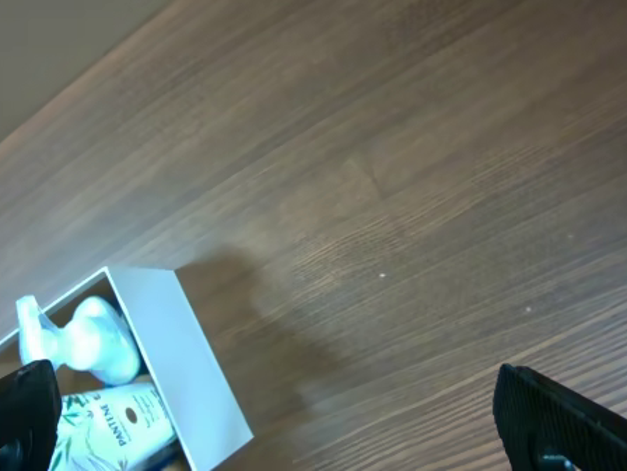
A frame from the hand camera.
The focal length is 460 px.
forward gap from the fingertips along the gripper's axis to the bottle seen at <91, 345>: 21 centimeters
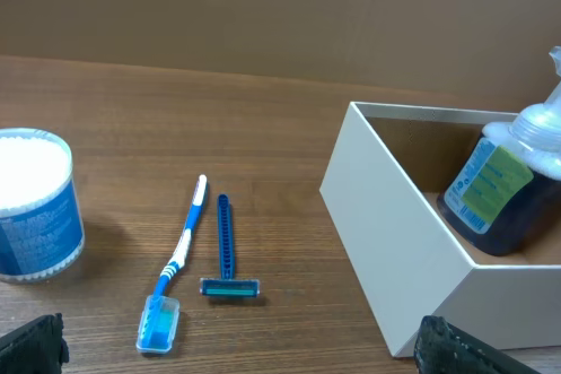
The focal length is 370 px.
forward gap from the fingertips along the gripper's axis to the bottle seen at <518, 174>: 21 centimeters
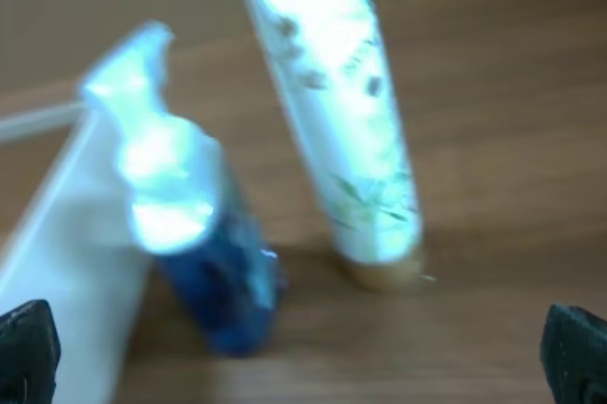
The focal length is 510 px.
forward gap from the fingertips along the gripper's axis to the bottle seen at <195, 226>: 12 centimeters
